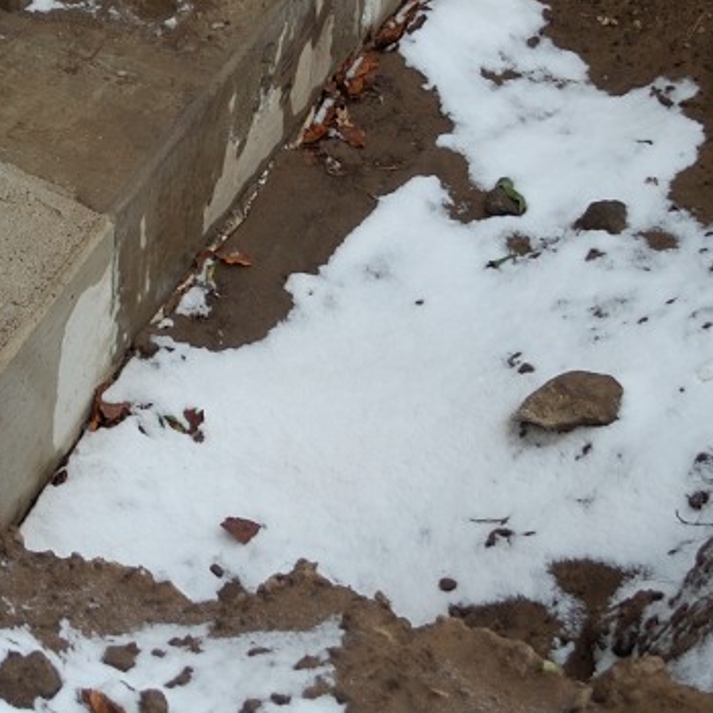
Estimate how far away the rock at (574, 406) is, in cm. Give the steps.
Edge pixels: (515, 413), (623, 397)
Actual span ≈ 14.7 cm
Apparent span = √((623 - 515)² + (413 - 397)²) = 109 px
Focal length ≈ 2950 px
Distance = focal length · actual span / apparent span = 2950 · 14.7 / 109 = 397.8 cm
